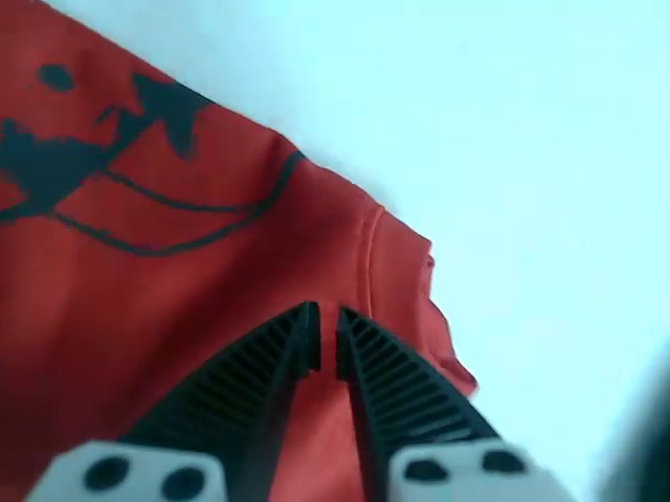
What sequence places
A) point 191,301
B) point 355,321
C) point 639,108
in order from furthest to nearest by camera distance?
1. point 639,108
2. point 191,301
3. point 355,321

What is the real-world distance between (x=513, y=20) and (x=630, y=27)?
5.2 centimetres

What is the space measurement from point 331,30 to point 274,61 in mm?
25

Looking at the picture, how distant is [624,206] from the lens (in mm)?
191

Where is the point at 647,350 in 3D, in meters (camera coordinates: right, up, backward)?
(0.120, -0.040, -0.189)

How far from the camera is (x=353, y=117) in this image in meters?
0.180

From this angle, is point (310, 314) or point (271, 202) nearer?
point (310, 314)

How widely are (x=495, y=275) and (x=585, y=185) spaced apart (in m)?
0.052

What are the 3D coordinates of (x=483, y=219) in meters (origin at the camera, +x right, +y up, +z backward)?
(0.053, 0.013, -0.184)

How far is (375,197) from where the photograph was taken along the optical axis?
0.179m

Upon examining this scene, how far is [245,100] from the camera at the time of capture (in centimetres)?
17.5

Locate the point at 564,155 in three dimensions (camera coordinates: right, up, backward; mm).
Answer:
(87, 38, -189)

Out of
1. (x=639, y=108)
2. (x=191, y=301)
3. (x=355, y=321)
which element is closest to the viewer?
(x=355, y=321)

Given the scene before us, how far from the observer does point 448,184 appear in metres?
0.183

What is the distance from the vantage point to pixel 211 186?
0.532 ft

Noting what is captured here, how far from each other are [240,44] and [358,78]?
0.150ft

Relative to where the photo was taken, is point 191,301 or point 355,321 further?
point 191,301

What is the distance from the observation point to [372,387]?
3.86 inches

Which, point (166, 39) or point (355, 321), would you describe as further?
point (166, 39)

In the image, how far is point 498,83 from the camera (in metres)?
0.188

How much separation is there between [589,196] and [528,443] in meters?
0.100

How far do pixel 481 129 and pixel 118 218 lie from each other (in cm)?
13.6

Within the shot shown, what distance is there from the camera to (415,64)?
0.184m
